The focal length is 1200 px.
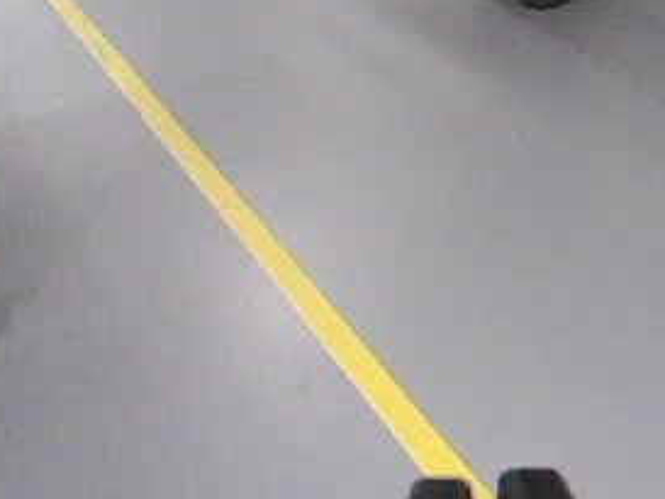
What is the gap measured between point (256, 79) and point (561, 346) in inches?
48.36

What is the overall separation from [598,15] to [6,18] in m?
1.542

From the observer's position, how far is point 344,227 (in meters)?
2.138

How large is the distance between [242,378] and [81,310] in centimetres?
36.5

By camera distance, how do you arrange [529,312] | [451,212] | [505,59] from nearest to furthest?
[529,312]
[451,212]
[505,59]

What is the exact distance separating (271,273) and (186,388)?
1.000 feet

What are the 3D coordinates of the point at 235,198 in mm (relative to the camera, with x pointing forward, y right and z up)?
(2285, -179, 95)

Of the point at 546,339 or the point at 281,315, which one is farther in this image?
the point at 281,315

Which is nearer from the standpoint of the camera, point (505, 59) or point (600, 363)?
point (600, 363)

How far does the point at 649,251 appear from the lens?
192.8cm

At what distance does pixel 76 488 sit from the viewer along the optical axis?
5.460ft

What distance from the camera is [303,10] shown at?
3.069 metres

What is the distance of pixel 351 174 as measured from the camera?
2.305 metres

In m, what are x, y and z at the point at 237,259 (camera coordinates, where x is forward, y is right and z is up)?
(2.101, -0.161, -0.017)

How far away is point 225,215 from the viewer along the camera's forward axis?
7.329 ft

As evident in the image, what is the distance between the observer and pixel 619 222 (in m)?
2.022

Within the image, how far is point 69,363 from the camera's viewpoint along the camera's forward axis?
1910 mm

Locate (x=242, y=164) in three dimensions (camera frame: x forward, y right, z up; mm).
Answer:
(2397, -174, 167)

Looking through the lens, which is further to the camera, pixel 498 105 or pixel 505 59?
pixel 505 59

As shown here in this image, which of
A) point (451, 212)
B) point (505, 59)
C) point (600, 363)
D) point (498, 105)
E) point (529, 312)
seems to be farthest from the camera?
point (505, 59)

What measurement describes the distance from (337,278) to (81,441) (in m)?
0.491

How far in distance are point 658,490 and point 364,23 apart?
5.705 feet

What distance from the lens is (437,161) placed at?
2296 mm
